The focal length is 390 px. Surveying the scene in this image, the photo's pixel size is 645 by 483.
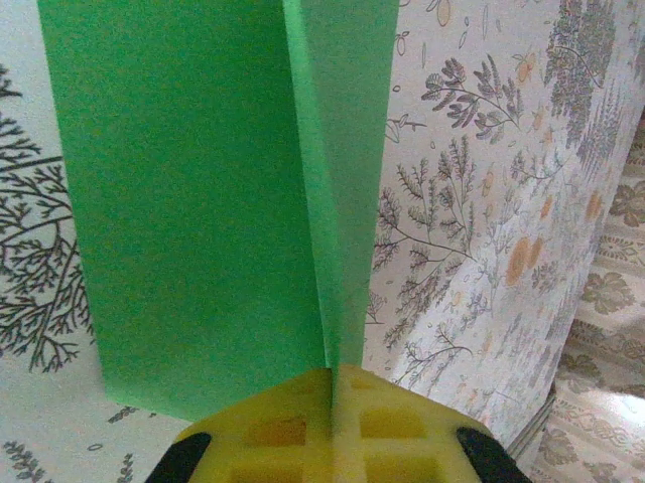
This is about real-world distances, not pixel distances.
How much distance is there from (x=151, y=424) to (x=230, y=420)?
49 mm

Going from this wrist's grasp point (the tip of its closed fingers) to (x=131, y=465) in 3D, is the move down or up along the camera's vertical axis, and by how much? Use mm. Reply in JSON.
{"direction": "down", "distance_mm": 24}

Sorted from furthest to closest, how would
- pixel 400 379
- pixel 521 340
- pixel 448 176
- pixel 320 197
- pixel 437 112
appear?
pixel 521 340 → pixel 400 379 → pixel 448 176 → pixel 437 112 → pixel 320 197

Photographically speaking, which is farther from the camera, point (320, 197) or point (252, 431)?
point (320, 197)

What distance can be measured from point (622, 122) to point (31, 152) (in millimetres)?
541

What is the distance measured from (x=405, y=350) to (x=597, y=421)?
2.010ft

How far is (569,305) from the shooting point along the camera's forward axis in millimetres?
517

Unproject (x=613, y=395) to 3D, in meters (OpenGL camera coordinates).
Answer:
(0.441, -0.237, -0.597)

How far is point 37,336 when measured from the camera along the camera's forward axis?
0.256 ft

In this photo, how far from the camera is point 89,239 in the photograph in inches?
3.12

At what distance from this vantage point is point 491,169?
0.701 ft

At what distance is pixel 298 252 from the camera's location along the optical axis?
0.112 m

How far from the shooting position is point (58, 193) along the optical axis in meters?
0.074

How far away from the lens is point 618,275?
58.8 cm

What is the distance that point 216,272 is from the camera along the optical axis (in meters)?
0.098

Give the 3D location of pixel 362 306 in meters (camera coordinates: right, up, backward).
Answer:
(0.014, -0.025, -0.155)

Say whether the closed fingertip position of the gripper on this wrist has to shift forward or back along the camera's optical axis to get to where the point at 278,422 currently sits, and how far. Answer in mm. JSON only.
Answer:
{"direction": "back", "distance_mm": 23}

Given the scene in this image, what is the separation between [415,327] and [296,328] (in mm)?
101

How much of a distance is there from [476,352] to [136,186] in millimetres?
267

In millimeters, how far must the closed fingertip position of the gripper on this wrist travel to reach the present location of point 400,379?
123

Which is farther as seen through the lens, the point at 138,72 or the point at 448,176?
the point at 448,176

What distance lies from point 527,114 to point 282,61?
7.38 inches

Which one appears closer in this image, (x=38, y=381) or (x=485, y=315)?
(x=38, y=381)

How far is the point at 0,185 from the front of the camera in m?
0.067

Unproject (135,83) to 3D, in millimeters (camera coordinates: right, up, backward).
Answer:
(-37, 31, -76)

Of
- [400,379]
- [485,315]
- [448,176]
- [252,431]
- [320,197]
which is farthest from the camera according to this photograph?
[485,315]

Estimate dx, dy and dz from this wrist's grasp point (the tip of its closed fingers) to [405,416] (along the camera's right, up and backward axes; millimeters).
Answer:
(13, 3, 23)
